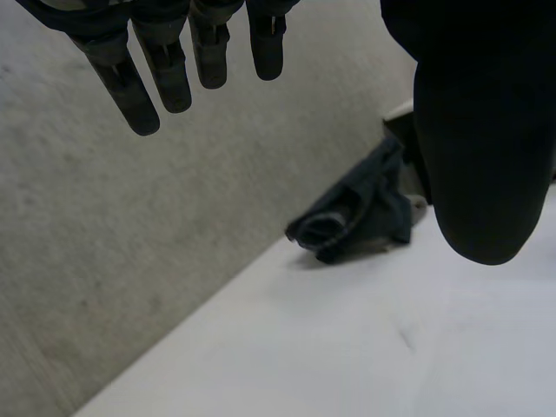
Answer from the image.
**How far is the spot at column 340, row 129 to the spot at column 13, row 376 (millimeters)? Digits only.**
1235

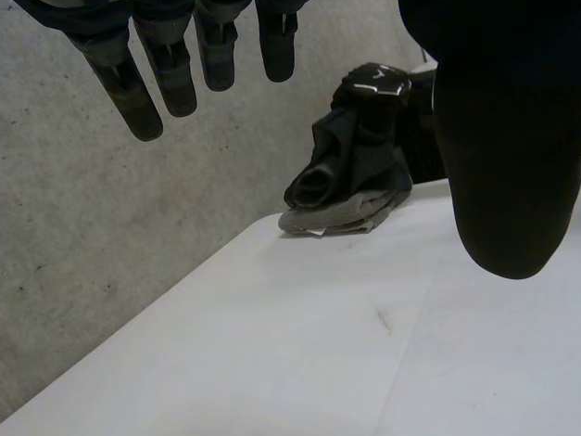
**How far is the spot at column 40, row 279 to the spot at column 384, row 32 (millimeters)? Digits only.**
1976

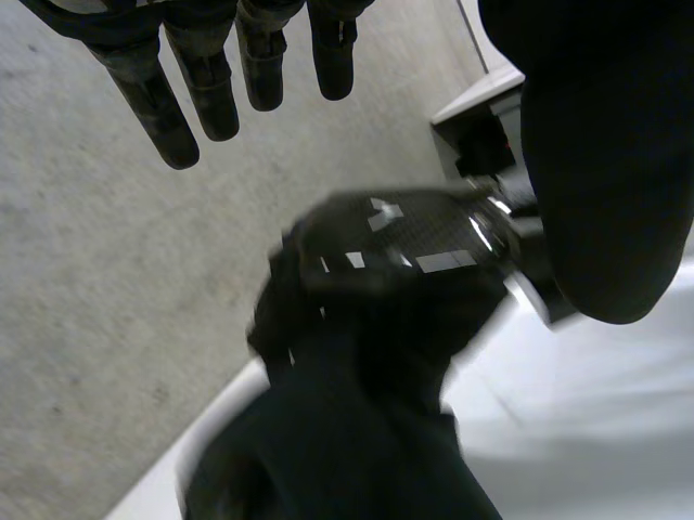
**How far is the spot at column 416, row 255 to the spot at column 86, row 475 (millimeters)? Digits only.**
596

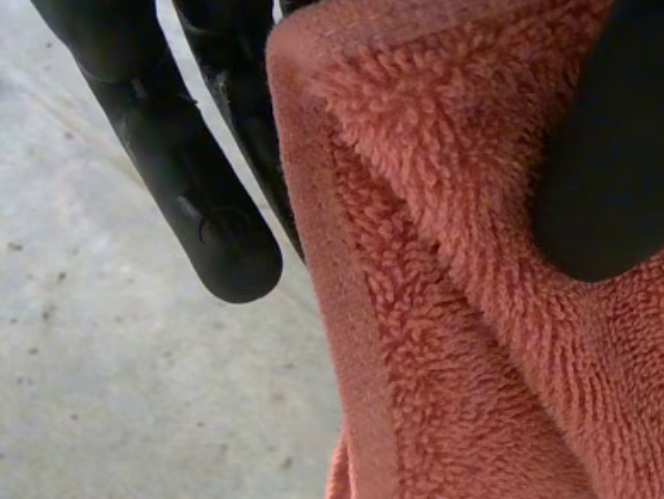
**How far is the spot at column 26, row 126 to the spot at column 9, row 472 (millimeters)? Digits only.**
388

